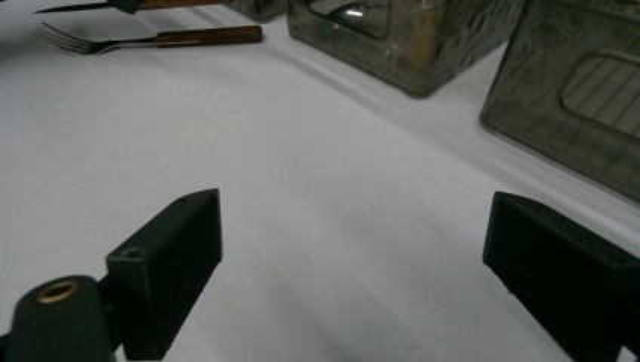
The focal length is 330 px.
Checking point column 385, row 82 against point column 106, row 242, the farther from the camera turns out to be point column 385, row 82.
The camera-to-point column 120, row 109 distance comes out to 0.24 metres.
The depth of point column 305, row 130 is 0.21 metres.
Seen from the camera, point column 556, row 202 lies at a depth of 0.17 metres.
